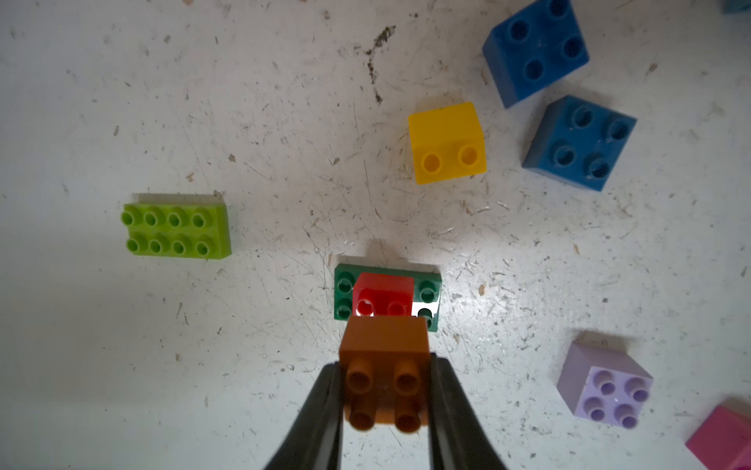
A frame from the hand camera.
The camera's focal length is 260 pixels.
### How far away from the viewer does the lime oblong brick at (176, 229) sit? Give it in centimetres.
Somewhere near 16.5 centimetres.

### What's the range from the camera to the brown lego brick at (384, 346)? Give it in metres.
It's roughly 0.087 metres from the lens.

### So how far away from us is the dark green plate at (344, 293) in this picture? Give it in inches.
Its depth is about 6.2 inches.

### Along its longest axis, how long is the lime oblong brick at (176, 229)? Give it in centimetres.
Roughly 6.6 centimetres.

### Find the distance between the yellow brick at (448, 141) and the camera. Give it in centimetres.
That's 12.0 centimetres.

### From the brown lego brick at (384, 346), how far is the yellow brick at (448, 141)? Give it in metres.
Around 0.085 metres, point to point.

